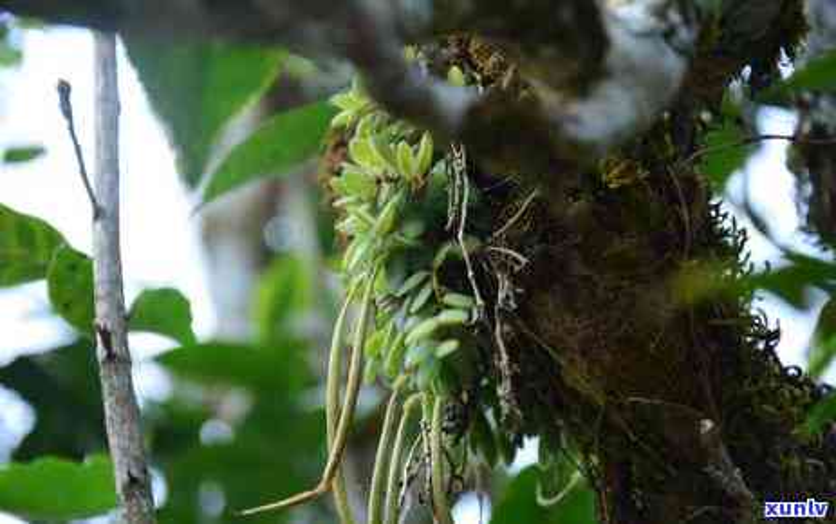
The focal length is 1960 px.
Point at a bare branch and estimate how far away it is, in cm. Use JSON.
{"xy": [74, 141], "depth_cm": 93.4}
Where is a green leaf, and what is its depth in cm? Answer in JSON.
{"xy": [201, 91], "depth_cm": 81.9}
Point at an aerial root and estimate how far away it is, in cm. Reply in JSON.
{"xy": [343, 414], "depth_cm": 92.0}
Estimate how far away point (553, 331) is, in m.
0.918
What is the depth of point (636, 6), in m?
0.766
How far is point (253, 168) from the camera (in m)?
1.117
